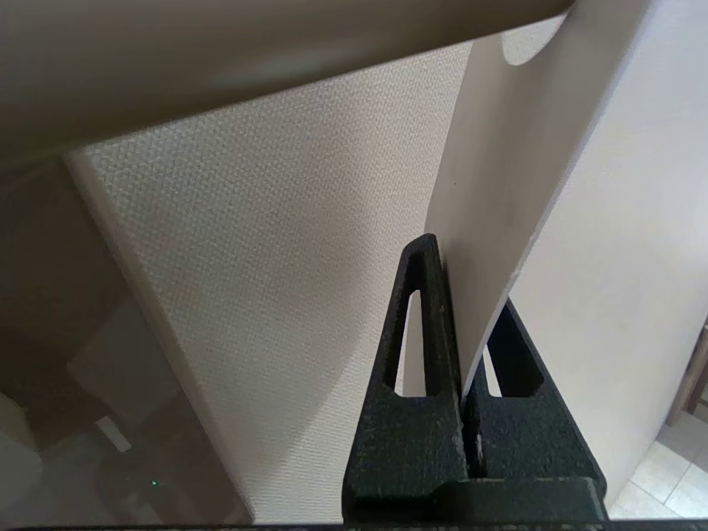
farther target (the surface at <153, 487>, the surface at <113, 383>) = the surface at <153, 487>
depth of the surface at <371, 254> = 19.0 centimeters
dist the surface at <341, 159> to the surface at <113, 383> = 9.8 centimeters
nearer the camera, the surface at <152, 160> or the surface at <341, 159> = the surface at <152, 160>
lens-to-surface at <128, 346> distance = 14.6 centimeters
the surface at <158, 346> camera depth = 15.0 centimeters
